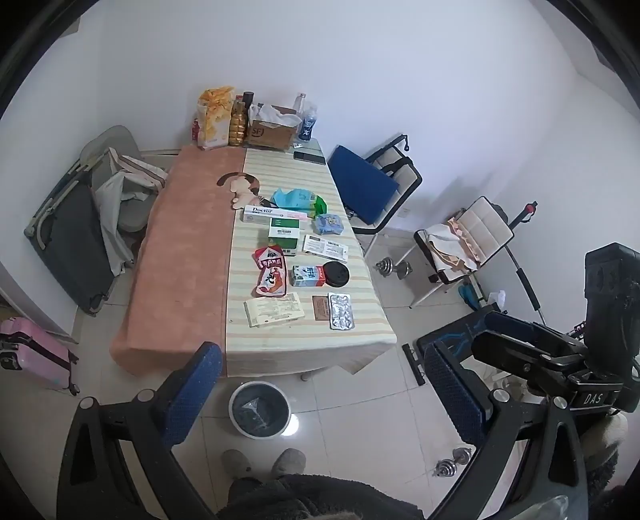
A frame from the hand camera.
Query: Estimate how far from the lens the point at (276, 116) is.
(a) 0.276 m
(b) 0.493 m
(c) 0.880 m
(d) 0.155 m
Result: (c) 0.880 m
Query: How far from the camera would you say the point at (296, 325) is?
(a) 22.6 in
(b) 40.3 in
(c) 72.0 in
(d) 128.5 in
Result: (a) 22.6 in
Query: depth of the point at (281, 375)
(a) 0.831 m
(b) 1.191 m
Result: (b) 1.191 m
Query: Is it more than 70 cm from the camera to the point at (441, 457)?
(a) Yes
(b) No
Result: (a) Yes
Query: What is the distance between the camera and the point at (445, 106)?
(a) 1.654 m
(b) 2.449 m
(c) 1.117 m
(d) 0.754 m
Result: (c) 1.117 m
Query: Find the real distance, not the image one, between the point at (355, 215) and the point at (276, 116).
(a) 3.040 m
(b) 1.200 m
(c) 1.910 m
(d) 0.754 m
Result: (d) 0.754 m
